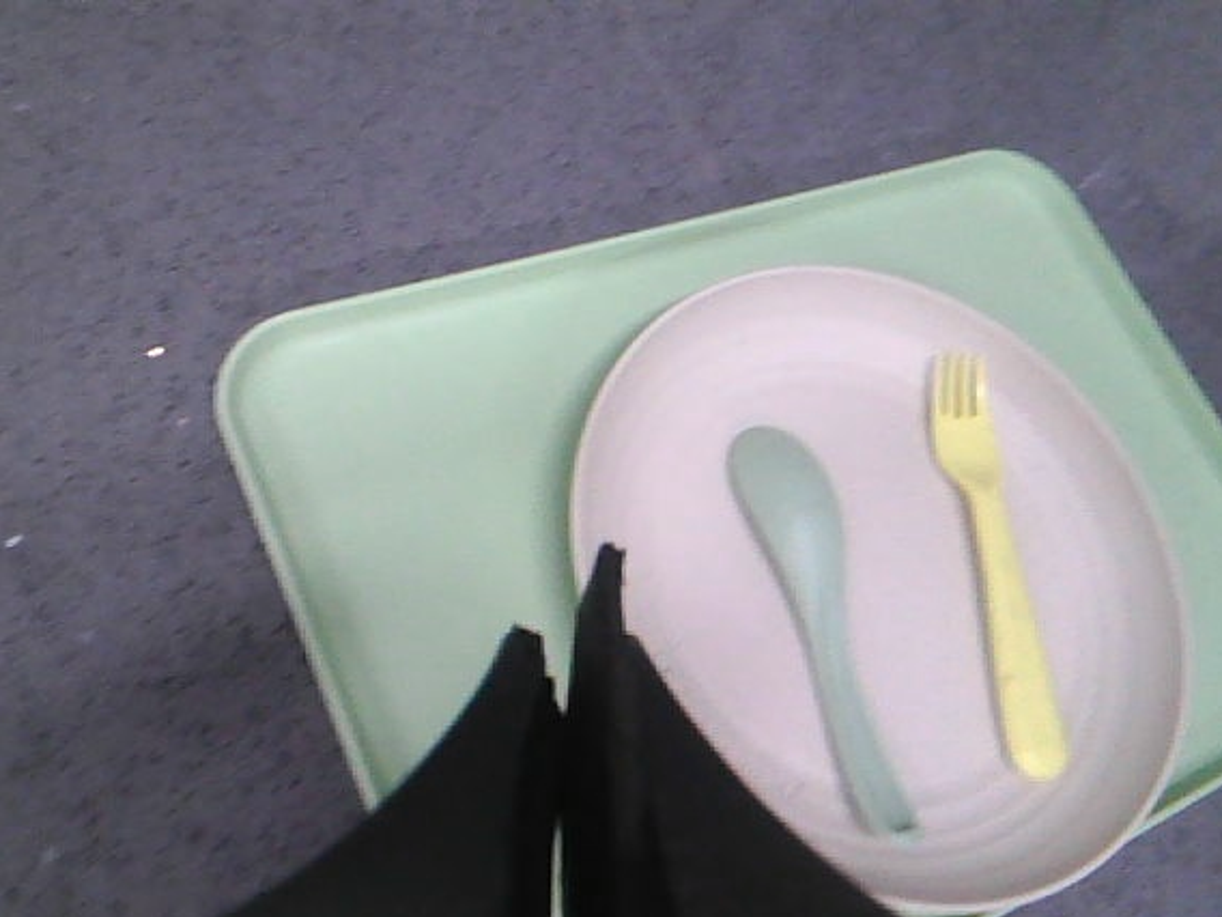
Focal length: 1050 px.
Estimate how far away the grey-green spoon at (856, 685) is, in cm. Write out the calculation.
Physical size ≈ 14.5 cm
Endpoints: (759, 427), (911, 832)
Apparent size = sqrt((911 - 759)^2 + (832 - 427)^2) = 433 px
Distance from the camera = focal length * physical size / apparent size = 1050 * 14.5 / 433 = 35.2 cm
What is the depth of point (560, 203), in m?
0.411
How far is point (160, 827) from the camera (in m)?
0.295
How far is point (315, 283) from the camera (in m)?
0.369
